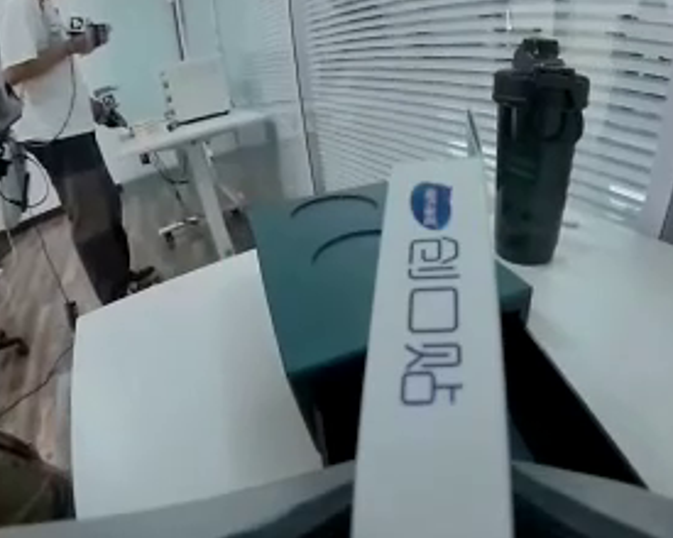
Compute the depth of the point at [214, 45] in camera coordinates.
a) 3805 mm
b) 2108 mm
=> b
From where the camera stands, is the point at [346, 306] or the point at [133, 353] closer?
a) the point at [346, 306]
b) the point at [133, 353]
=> a
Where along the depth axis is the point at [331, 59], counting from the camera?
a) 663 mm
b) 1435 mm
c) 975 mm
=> c
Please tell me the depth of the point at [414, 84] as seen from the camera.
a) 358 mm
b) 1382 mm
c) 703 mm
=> c
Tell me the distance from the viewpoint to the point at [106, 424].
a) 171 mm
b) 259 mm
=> b
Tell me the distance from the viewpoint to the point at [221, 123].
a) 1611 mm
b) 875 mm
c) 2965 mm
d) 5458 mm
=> a
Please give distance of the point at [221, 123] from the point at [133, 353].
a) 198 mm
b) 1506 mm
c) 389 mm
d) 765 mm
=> b
